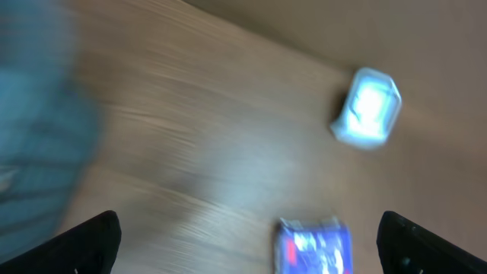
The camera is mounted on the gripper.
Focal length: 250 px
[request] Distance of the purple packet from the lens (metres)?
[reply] 0.435 m
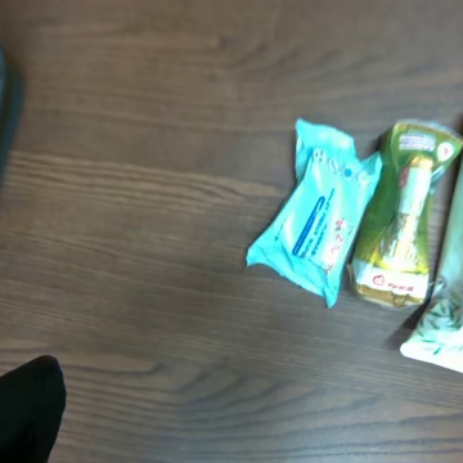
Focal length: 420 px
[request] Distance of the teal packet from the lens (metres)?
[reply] 0.320 m
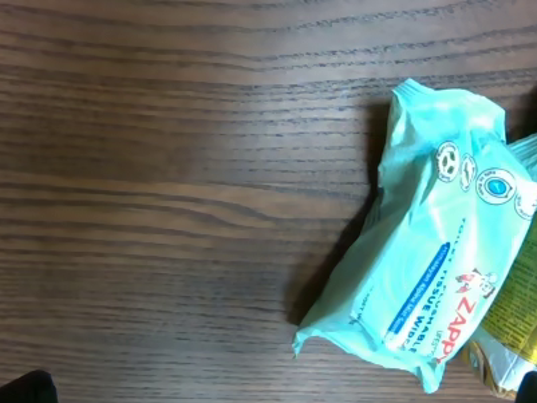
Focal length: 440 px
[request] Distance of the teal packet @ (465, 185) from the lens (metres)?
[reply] 0.159 m
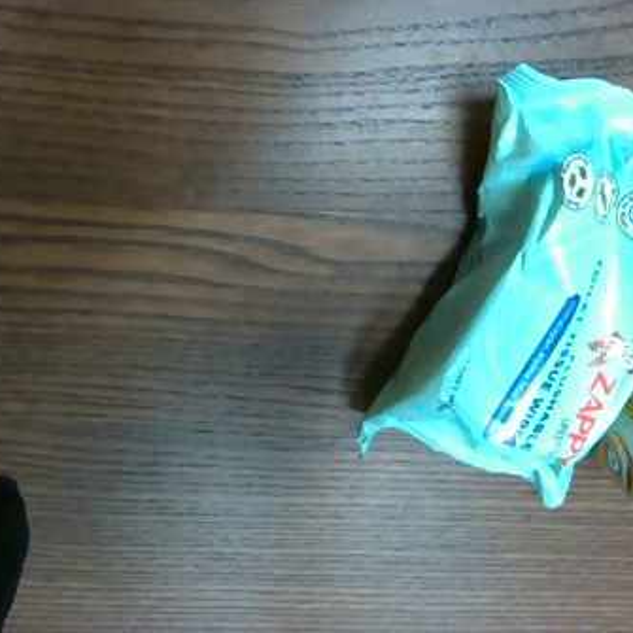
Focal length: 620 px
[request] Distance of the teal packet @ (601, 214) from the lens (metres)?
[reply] 0.159 m
